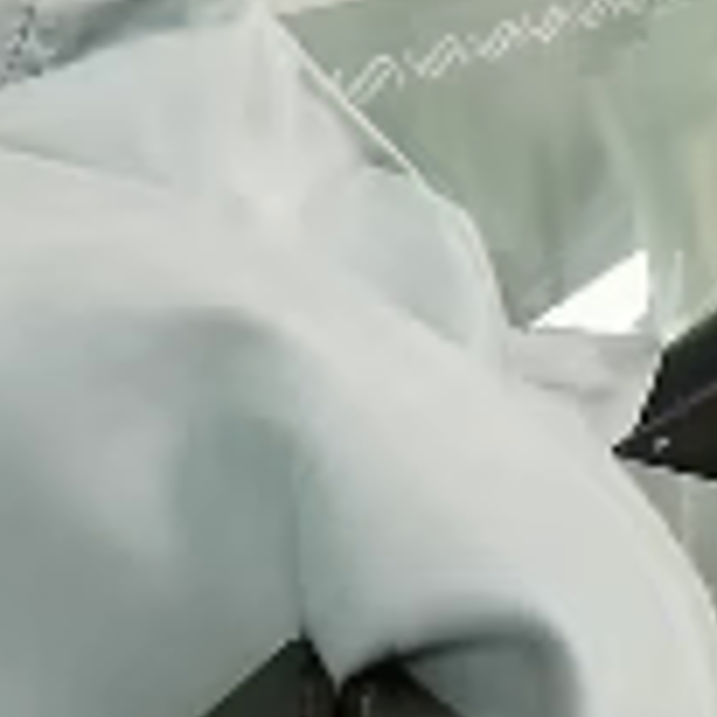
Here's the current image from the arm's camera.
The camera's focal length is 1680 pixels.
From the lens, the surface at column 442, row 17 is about 0.414 meters away.
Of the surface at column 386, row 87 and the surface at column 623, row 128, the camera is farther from the surface at column 623, row 128.
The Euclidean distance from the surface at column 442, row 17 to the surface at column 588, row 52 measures 0.087 meters.
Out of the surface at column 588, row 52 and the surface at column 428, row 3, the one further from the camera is the surface at column 588, row 52.
